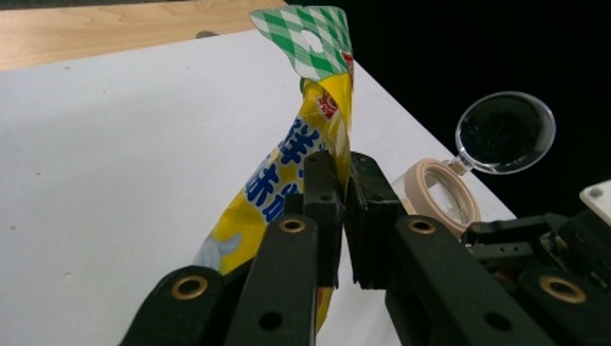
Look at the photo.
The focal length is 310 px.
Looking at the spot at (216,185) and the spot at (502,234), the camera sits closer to the spot at (502,234).
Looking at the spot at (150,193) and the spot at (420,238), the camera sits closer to the spot at (420,238).
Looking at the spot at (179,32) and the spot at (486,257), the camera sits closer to the spot at (486,257).
